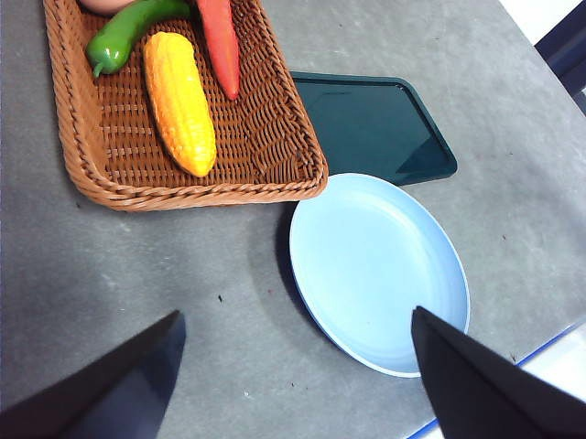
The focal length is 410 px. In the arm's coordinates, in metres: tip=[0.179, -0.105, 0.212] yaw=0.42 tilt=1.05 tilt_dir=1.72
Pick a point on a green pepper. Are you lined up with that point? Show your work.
Green pepper: at (108, 49)
Spot straight below the gripper: (175, 433)
Error right in the picture ≈ -0.111 m
Error up in the picture ≈ 0.266 m
Picture right, in the arm's axes = (cos(yaw), sin(yaw)) = (cos(0.42), sin(0.42)) = (0.913, 0.408)
Picture up, in the arm's axes = (-sin(yaw), cos(yaw)) = (-0.408, 0.913)
Move = error right × picture right + error up × picture up = -0.111 × (0.913, 0.408) + 0.266 × (-0.408, 0.913) = (-0.210, 0.198) m
Target = tip + move = (0.179, -0.105) + (-0.210, 0.198) = (-0.031, 0.093) m
Length of the move = √((-0.210)² + 0.198²) = 0.289 m
Lined up (within 0.02 m)? 0.289 ≥ 0.02, so no
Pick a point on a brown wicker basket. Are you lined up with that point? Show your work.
Brown wicker basket: at (271, 160)
Spot straight below the gripper: (175, 433)
Error right in the picture ≈ 0.042 m
Error up in the picture ≈ 0.223 m
Picture right, in the arm's axes = (cos(yaw), sin(yaw)) = (cos(0.42), sin(0.42)) = (0.913, 0.408)
Picture up, in the arm's axes = (-sin(yaw), cos(yaw)) = (-0.408, 0.913)
Move = error right × picture right + error up × picture up = 0.042 × (0.913, 0.408) + 0.223 × (-0.408, 0.913) = (-0.053, 0.221) m
Target = tip + move = (0.179, -0.105) + (-0.053, 0.221) = (0.126, 0.116) m
Length of the move = √((-0.053)² + 0.221²) = 0.227 m
Lined up (within 0.02 m)? 0.227 ≥ 0.02, so no
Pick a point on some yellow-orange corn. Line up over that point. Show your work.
Yellow-orange corn: at (174, 84)
Spot straight below the gripper: (175, 433)
Error right in the picture ≈ -0.055 m
Error up in the picture ≈ 0.238 m
Picture right, in the arm's axes = (cos(yaw), sin(yaw)) = (cos(0.42), sin(0.42)) = (0.913, 0.408)
Picture up, in the arm's axes = (-sin(yaw), cos(yaw)) = (-0.408, 0.913)
Move = error right × picture right + error up × picture up = -0.055 × (0.913, 0.408) + 0.238 × (-0.408, 0.913) = (-0.147, 0.195) m
Target = tip + move = (0.179, -0.105) + (-0.147, 0.195) = (0.032, 0.090) m
Length of the move = √((-0.147)² + 0.195²) = 0.244 m
Lined up already (within 0.02 m)? 0.244 ≥ 0.02, so no
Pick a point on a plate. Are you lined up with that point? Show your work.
Plate: at (373, 256)
Spot straight below the gripper: (175, 433)
Error right in the picture ≈ 0.166 m
Error up in the picture ≈ 0.169 m
Picture right, in the arm's axes = (cos(yaw), sin(yaw)) = (cos(0.42), sin(0.42)) = (0.913, 0.408)
Picture up, in the arm's axes = (-sin(yaw), cos(yaw)) = (-0.408, 0.913)
Move = error right × picture right + error up × picture up = 0.166 × (0.913, 0.408) + 0.169 × (-0.408, 0.913) = (0.083, 0.222) m
Target = tip + move = (0.179, -0.105) + (0.083, 0.222) = (0.262, 0.117) m
Length of the move = √(0.083² + 0.222²) = 0.237 m
Lined up (within 0.02 m)? 0.237 ≥ 0.02, so no
